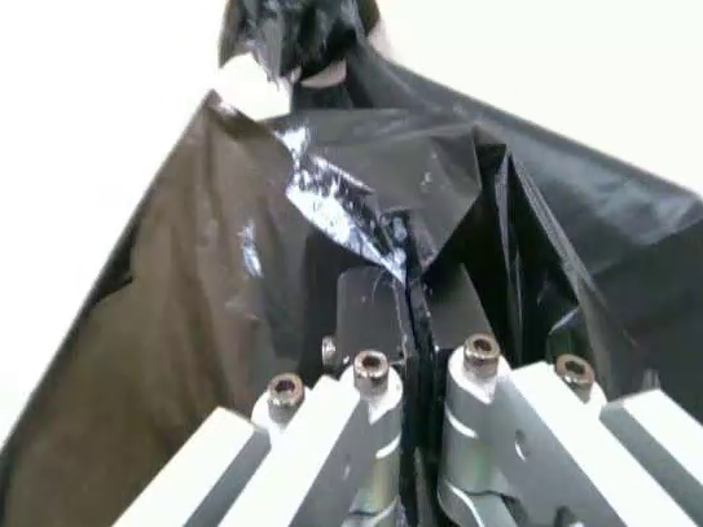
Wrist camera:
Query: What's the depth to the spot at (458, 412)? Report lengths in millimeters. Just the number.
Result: 89
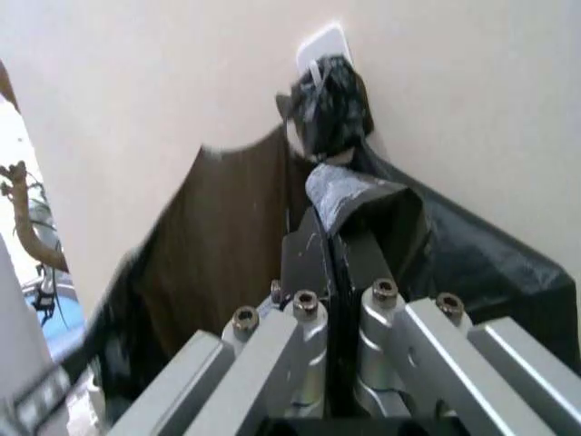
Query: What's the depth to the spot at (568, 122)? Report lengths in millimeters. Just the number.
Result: 219
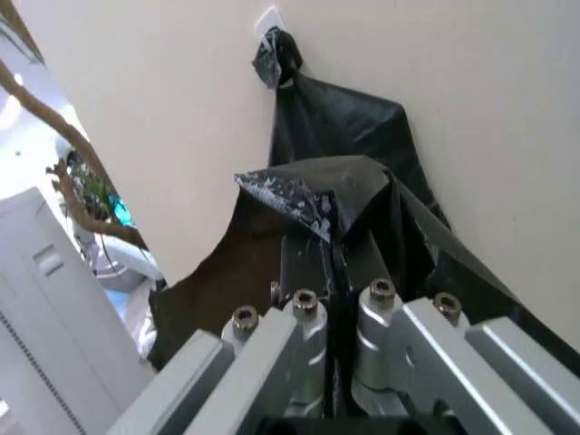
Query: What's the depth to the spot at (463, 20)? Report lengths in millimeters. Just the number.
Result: 392
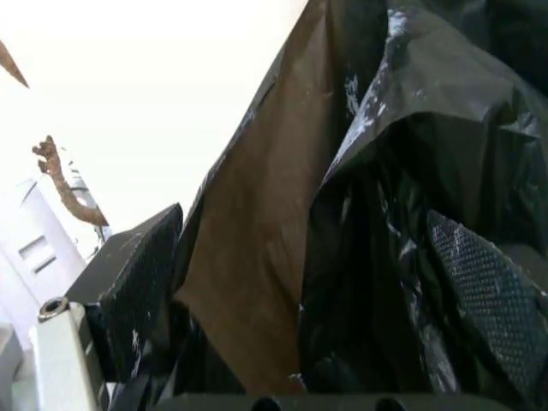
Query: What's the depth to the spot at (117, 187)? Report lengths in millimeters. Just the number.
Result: 466
